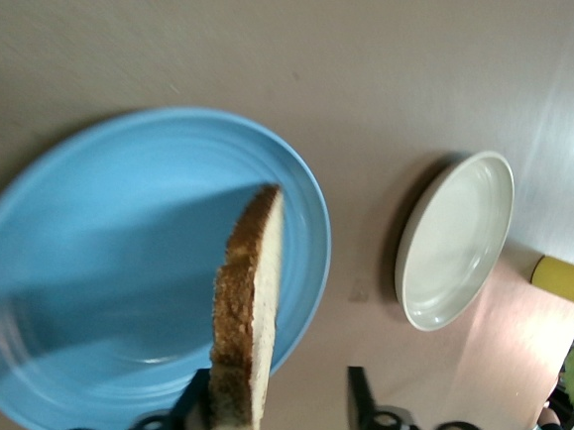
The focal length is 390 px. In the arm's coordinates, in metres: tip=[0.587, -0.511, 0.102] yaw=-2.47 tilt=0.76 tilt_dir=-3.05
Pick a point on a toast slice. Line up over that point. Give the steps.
Toast slice: at (247, 281)
Going straight down, the gripper lands at: (255, 359)
Error right in the picture ~ -0.008 m
Error up in the picture ~ 0.053 m
Picture right, in the arm's axes = (cos(yaw), sin(yaw)) = (cos(-2.47), sin(-2.47)) = (-0.783, -0.622)
Picture up, in the arm's axes = (-sin(yaw), cos(yaw)) = (0.622, -0.783)
Move = error right * picture right + error up * picture up = -0.008 * (-0.783, -0.622) + 0.053 * (0.622, -0.783) = (0.039, -0.037) m
Target = tip + move = (0.587, -0.511) + (0.039, -0.037) = (0.626, -0.548) m
Distance to move = sqrt(0.039**2 + (-0.037)**2) = 0.054 m
Lined up to begin with (within 0.02 m)? 0.054 >= 0.02, so no
